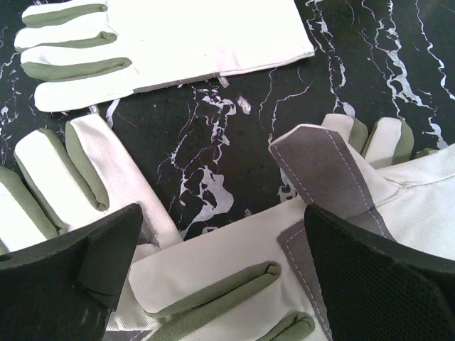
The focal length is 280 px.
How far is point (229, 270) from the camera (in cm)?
16.4
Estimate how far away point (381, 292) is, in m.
0.077
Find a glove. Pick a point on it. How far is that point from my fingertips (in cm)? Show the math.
Where the fingertips would meet: at (223, 210), depth: about 14.9 cm
Glove: at (104, 50), depth: about 24.8 cm
Forward = object depth - fingertip depth = 24.8 - 14.9 = 9.9 cm
Right of the fingertips: about -10.8 cm
Down from the fingertips: about -13.0 cm
Distance = sqrt(forward^2 + right^2 + down^2) = sqrt(9.9^2 + (-10.8)^2 + (-13.0)^2) = 19.6 cm
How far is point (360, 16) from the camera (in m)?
0.274
